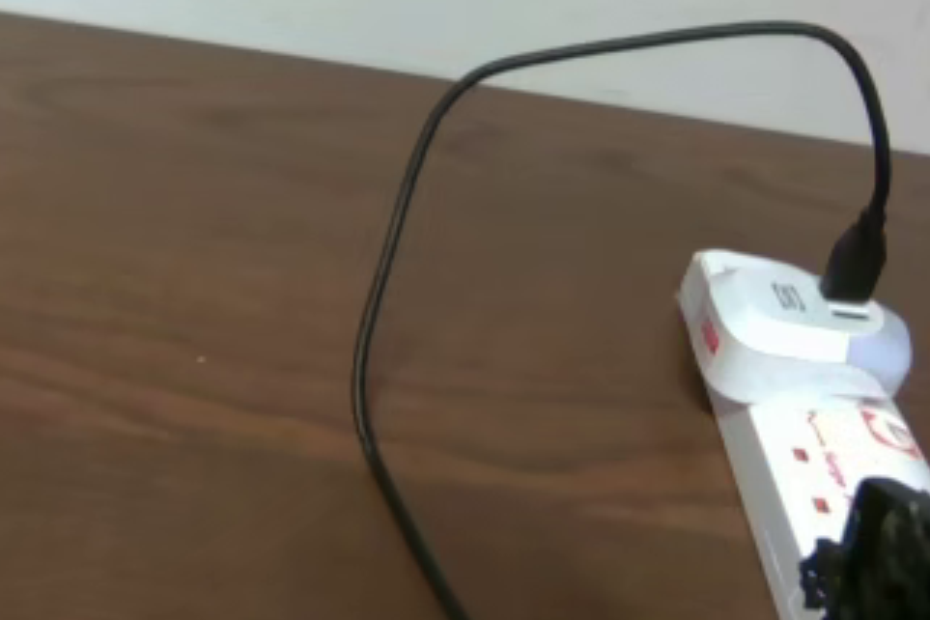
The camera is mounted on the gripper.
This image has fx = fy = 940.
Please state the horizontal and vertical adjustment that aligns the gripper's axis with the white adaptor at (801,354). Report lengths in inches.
Right by 6.4 inches and down by 4.2 inches
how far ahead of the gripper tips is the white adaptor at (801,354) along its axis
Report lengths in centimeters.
About 21.7 centimeters
